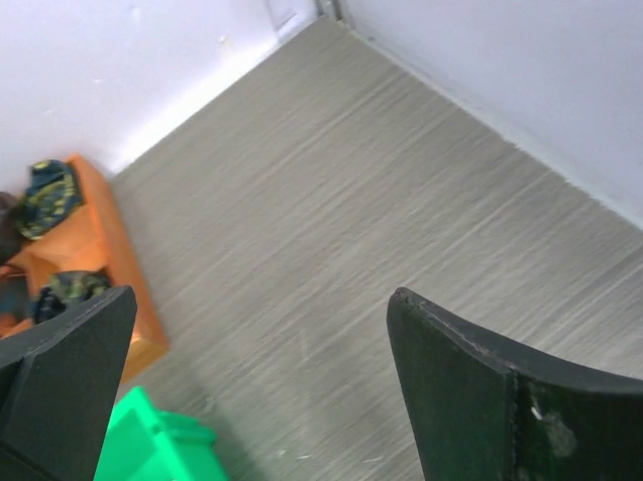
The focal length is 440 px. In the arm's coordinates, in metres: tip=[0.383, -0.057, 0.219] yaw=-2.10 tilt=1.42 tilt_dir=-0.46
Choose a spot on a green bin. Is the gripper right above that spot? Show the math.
Green bin: pixel (138, 456)
Where the gripper would land: (372, 401)
Error right in the image ≈ -0.179 m
Error up in the image ≈ -0.031 m
Image right, in the arm's axes = (cos(yaw), sin(yaw)) = (cos(-2.10), sin(-2.10)) = (-0.505, -0.863)
Image up, in the arm's axes = (-sin(yaw), cos(yaw)) = (0.863, -0.505)
Move = error right × image right + error up × image up = -0.179 × (-0.505, -0.863) + (-0.031) × (0.863, -0.505) = (0.064, 0.170) m
Goal = tip + move = (0.383, -0.057) + (0.064, 0.170) = (0.447, 0.113) m
Distance to move = √(0.064² + 0.170²) = 0.182 m
Lined up (within 0.02 m)? 0.182 ≥ 0.02, so no
